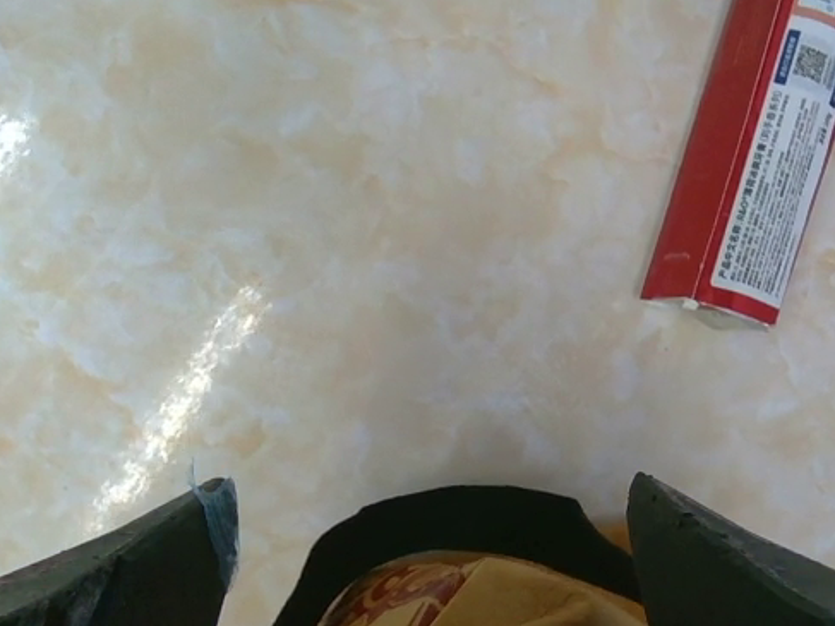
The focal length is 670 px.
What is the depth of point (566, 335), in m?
0.333
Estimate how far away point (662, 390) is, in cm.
34.4
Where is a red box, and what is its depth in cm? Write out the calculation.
Position in the image: (784, 69)
Endpoints: (697, 120), (824, 161)
Size in the image = sqrt((824 - 697)^2 + (161 - 120)^2) = 133 px
True size: about 6.0 cm
Depth = focal length * true size / size in the image = 670 * 6.0 / 133 = 30.2 cm
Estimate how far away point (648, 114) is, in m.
0.326
